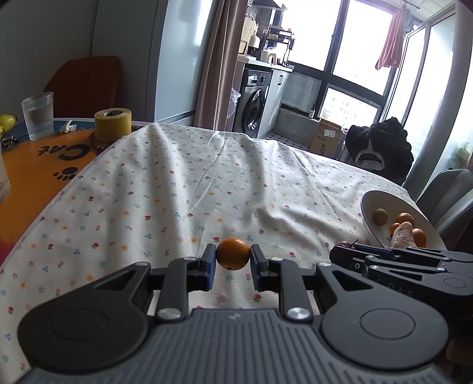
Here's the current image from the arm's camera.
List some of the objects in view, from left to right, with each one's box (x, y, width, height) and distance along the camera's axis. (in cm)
1. brown chair: [45, 56, 76, 62], 71.5 cm
2. crumpled white tissue: [60, 120, 16, 14], 37.5 cm
3. yellow tape roll: [94, 108, 38, 35], 35.3 cm
4. brown egg: [216, 237, 34, 33], 13.8 cm
5. washing machine: [233, 69, 39, 69], 162.7 cm
6. cardboard box: [309, 118, 33, 40], 225.0 cm
7. black cloth bag: [345, 117, 69, 68], 98.4 cm
8. white plate: [361, 190, 85, 60], 30.5 cm
9. brown egg: [372, 209, 16, 17], 30.0 cm
10. brown egg: [395, 212, 20, 15], 29.3 cm

